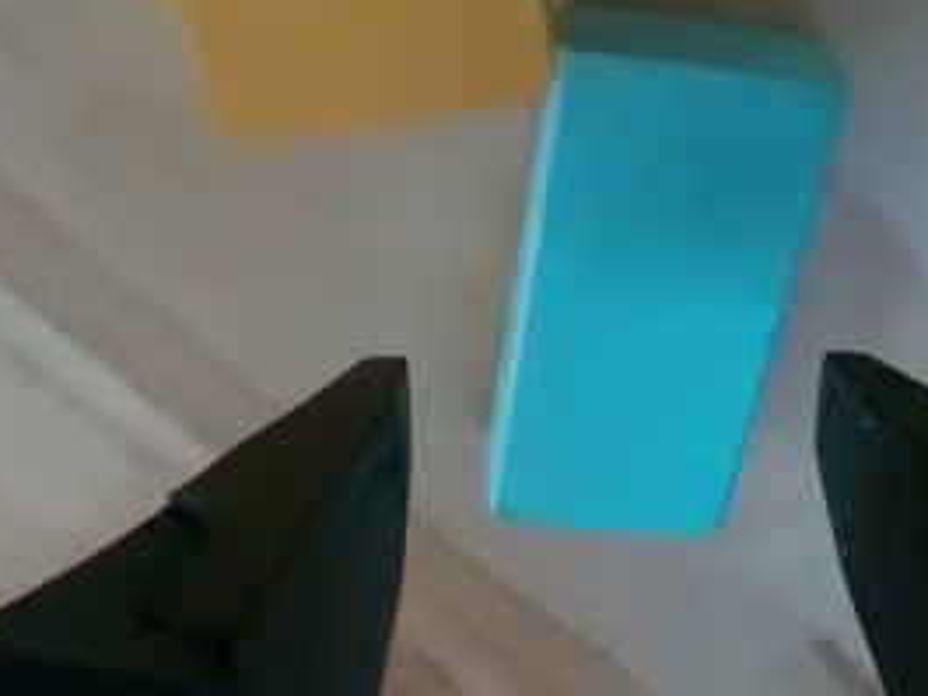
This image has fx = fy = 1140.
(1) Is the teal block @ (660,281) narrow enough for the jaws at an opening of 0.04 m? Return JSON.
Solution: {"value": true}
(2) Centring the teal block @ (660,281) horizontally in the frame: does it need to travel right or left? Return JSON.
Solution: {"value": "left"}
